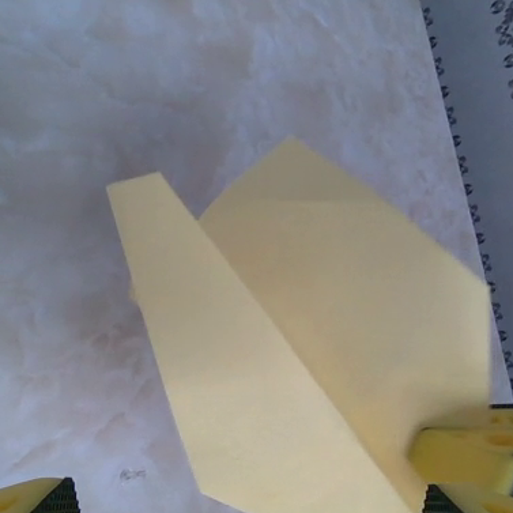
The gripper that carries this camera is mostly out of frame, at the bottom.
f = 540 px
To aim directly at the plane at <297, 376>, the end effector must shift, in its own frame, down.
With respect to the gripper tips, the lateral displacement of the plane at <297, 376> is 1.5 cm right.
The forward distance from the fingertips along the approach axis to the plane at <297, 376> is 7.7 cm.
